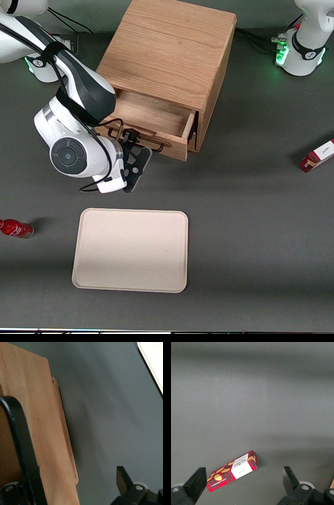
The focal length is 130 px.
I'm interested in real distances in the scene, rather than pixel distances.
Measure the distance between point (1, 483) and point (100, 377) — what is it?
0.303 m

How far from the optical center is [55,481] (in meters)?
0.185

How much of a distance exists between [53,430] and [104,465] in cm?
23.6

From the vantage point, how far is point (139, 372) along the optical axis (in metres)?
0.296

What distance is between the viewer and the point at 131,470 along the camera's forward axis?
0.346 m

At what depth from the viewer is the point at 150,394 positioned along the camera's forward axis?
29.5cm

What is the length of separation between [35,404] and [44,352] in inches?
11.47

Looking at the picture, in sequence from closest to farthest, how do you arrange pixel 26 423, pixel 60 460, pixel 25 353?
pixel 26 423, pixel 25 353, pixel 60 460

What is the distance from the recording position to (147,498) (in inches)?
3.51

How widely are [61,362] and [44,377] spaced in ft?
0.656

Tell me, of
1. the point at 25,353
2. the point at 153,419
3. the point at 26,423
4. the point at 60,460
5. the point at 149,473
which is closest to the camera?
the point at 26,423

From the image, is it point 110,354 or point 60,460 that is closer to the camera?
point 60,460

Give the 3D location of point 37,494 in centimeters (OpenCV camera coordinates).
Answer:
(-3.7, 6.0, 11.0)

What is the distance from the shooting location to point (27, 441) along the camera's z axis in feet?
0.359

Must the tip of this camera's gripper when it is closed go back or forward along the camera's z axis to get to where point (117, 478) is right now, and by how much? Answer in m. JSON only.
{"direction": "back", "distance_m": 0.026}

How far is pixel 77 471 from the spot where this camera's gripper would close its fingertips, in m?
0.290

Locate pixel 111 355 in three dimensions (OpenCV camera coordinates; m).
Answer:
(0.073, -0.166, 0.315)

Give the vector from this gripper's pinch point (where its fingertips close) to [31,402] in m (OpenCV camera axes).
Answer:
(-0.058, -0.081, 0.015)

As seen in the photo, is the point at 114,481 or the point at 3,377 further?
the point at 114,481

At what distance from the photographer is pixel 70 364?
365 mm

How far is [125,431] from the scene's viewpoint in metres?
0.335

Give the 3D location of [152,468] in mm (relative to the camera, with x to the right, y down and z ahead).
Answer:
(179, 113, 323)

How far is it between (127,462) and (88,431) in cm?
13.6

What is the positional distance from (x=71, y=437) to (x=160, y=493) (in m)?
0.334

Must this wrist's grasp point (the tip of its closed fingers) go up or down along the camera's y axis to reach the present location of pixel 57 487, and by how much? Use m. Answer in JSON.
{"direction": "down", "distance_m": 0.038}

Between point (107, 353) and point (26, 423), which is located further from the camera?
point (107, 353)

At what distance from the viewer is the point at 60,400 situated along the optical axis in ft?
1.298
